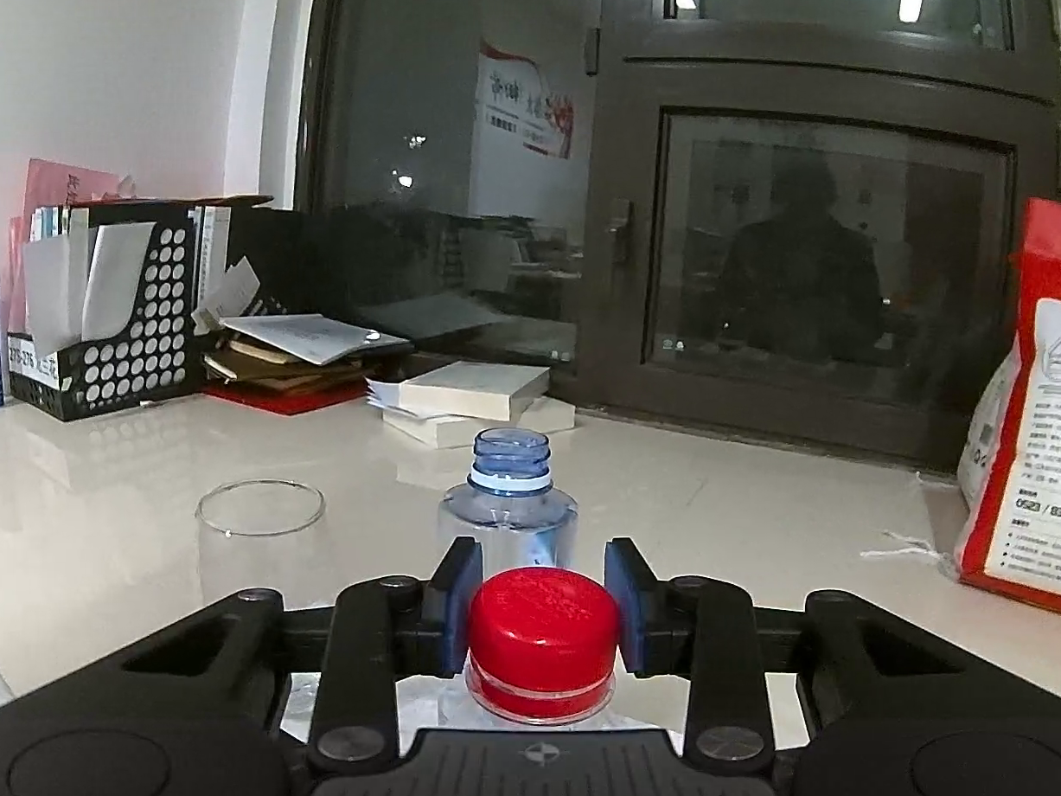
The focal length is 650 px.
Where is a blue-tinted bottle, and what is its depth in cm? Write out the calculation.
Position in the image: (510, 507)
Endpoints: (440, 502), (575, 502)
Apparent span = 575 - 440 = 135 px
Physical span: about 5.2 cm
Depth = focal length * physical span / apparent span = 650 * 5.2 / 135 = 25.0 cm
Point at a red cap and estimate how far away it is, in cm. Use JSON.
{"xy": [544, 628], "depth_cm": 10.3}
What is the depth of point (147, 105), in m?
0.940
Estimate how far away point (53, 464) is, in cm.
59.4
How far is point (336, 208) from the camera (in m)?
1.194
